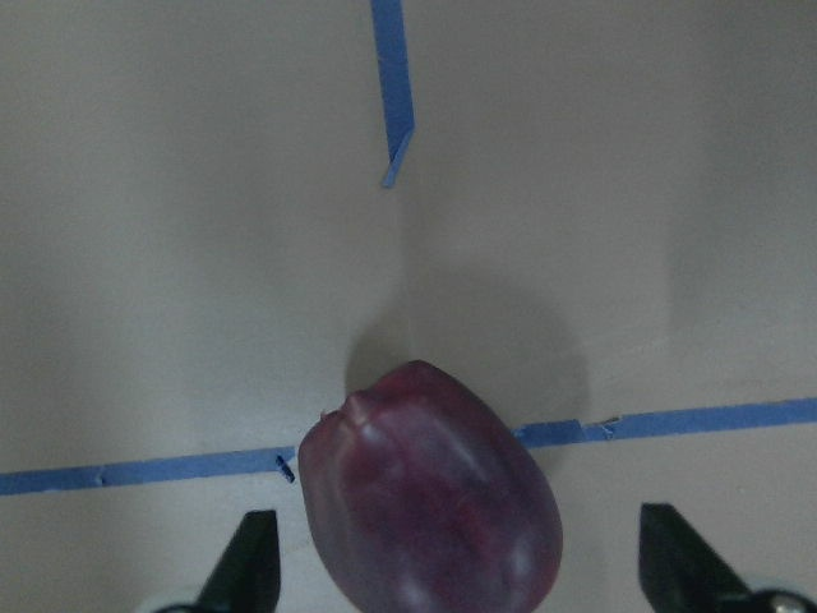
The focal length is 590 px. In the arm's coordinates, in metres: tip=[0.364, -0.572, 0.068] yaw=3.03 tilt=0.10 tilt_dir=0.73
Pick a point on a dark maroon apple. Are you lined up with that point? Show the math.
Dark maroon apple: at (432, 511)
Where the gripper would land: (454, 499)
Offset right in the image ≈ -0.007 m
Offset up in the image ≈ -0.004 m
Image right, in the arm's axes = (cos(yaw), sin(yaw)) = (cos(3.03), sin(3.03)) = (-0.994, 0.111)
Image up, in the arm's axes = (-sin(yaw), cos(yaw)) = (-0.111, -0.994)
Move = offset right × image right + offset up × image up = -0.007 × (-0.994, 0.111) + (-0.004) × (-0.111, -0.994) = (0.007, 0.003) m
Goal = tip + move = (0.364, -0.572) + (0.007, 0.003) = (0.371, -0.569) m
Length of the move = √(0.007² + 0.003²) = 0.008 m
Lined up (within 0.02 m)? 0.008 < 0.02, so yes
